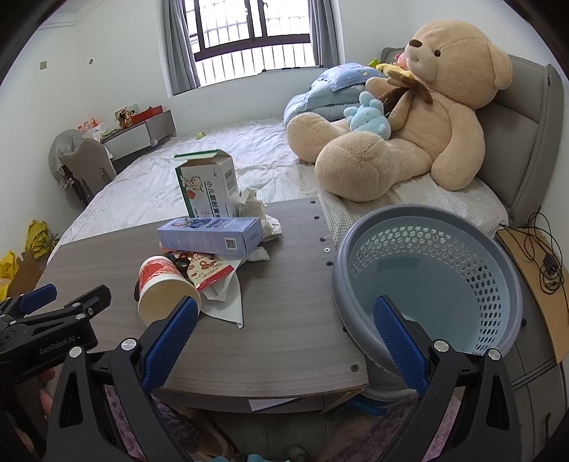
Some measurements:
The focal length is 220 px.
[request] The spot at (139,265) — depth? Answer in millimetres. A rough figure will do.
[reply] 307 millimeters
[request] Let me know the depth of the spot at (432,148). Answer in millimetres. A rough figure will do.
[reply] 606 millimeters
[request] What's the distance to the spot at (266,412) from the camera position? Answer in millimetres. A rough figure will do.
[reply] 384 millimeters
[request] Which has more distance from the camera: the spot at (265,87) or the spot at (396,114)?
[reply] The spot at (265,87)
